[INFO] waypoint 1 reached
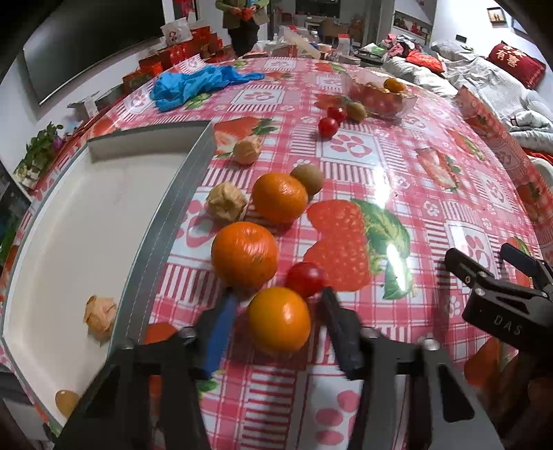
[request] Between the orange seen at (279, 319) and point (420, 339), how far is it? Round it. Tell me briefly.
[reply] ~10 cm
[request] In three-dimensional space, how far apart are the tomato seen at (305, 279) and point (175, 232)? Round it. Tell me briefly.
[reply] roughly 10 cm
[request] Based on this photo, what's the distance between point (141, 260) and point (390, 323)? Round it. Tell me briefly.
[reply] Looks like 16 cm.
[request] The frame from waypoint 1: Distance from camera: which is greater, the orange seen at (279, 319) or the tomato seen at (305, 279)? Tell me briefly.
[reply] My answer is the tomato.
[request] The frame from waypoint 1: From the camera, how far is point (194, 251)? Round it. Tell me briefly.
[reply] Around 14 cm.
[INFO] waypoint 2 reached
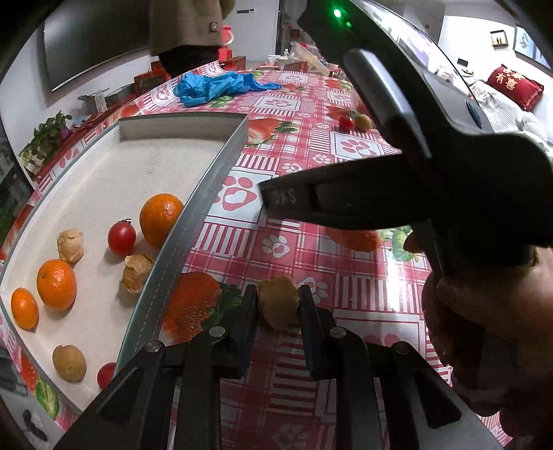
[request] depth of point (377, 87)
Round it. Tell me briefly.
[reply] Somewhere near 4 cm.
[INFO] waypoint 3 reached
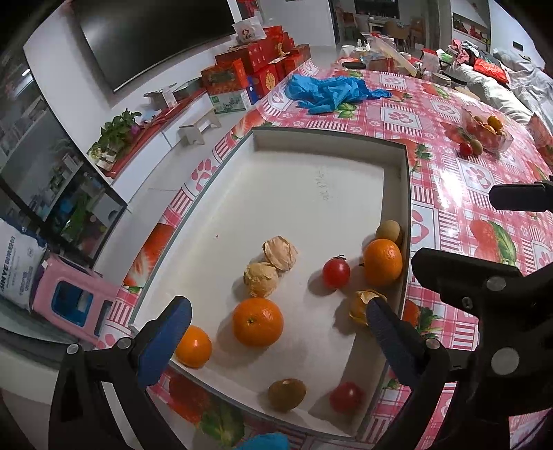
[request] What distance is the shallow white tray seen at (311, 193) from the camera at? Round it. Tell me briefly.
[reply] Looks like 23 cm.
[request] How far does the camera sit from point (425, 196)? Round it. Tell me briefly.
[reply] It's 20 cm away.
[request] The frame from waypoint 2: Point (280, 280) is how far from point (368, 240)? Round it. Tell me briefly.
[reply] Close to 9 cm.
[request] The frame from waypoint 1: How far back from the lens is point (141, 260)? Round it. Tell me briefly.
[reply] Roughly 10 cm.
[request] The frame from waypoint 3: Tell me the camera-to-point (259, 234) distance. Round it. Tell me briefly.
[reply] Around 22 cm.
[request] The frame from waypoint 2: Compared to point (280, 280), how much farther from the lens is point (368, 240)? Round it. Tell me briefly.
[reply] It's 5 cm farther away.
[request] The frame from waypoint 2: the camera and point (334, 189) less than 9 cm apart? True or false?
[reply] True
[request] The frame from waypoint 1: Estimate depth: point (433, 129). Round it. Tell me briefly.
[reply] Around 26 cm.
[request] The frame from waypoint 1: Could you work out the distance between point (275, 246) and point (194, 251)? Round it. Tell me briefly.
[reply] approx 6 cm
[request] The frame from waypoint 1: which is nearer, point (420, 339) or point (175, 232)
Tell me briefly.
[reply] Point (420, 339).
